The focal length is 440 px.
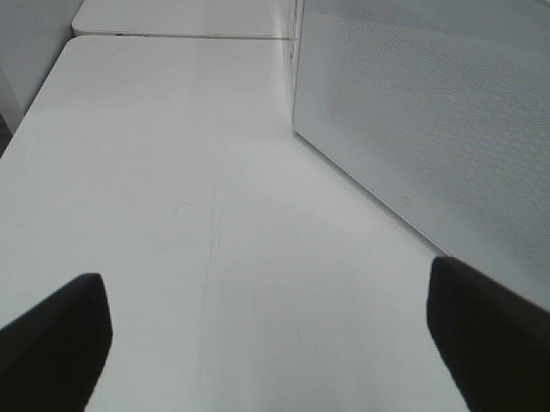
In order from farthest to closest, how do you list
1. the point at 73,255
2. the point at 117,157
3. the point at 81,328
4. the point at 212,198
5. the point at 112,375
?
1. the point at 117,157
2. the point at 212,198
3. the point at 73,255
4. the point at 112,375
5. the point at 81,328

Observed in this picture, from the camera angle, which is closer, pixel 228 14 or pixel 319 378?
pixel 319 378

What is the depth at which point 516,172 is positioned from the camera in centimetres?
32.3

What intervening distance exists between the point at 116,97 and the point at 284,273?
34.5 cm

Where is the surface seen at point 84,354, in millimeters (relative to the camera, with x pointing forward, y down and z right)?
(107, 36, -46)

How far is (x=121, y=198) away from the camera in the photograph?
18.44 inches

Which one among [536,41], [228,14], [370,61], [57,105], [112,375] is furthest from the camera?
[228,14]

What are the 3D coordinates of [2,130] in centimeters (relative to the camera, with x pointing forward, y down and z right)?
(55.8, -9.7, -34.9)

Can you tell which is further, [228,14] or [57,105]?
[228,14]

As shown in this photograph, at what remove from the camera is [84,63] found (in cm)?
63.1

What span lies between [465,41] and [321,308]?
9.55 inches

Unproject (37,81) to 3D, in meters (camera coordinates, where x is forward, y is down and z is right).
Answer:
(0.590, -0.170, -0.322)

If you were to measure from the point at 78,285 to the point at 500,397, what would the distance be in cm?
9.7

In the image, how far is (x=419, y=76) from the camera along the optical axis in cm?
35.4

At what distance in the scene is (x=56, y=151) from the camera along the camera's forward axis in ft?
1.677

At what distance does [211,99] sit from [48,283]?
0.307 m

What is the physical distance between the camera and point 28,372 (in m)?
0.084

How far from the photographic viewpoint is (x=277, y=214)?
462mm

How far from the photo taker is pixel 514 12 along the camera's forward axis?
0.273m

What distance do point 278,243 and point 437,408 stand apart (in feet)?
0.631

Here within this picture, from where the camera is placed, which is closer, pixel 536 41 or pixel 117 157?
pixel 536 41

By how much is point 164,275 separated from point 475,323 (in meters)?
0.346

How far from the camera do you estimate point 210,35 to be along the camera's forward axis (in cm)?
69.2
